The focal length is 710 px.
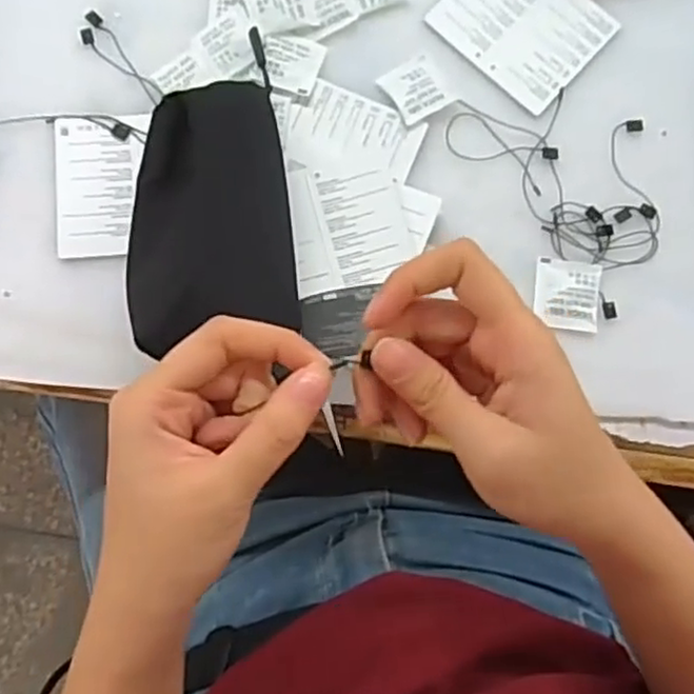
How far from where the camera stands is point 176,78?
0.444 metres

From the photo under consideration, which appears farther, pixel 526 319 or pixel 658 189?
pixel 658 189

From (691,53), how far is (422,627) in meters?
0.402

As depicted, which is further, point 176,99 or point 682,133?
point 682,133

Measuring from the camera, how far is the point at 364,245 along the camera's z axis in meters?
0.425

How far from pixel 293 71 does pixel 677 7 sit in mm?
267

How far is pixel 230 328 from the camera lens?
0.870 feet

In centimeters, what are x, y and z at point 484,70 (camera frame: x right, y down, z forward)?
(9.1, -18.4, 45.7)

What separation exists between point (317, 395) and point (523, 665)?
16.9 cm

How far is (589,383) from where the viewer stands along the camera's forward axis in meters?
0.439

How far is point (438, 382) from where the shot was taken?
0.261 m

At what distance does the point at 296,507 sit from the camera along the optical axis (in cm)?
48.6

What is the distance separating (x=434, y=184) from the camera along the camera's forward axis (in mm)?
448

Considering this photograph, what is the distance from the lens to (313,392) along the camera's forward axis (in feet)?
0.860

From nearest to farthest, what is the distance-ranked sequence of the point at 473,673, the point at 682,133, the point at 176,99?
the point at 473,673 < the point at 176,99 < the point at 682,133

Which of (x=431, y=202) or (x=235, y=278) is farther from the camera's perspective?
(x=431, y=202)

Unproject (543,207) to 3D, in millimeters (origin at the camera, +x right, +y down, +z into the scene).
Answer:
(125, -89, 446)

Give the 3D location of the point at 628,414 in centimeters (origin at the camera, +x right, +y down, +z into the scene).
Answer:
(17.3, 4.0, 43.9)

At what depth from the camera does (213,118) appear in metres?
0.398

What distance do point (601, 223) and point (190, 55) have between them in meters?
0.283

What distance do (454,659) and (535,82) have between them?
0.346 metres

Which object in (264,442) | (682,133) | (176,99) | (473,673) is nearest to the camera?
(264,442)

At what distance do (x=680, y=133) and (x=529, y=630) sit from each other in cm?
32.2
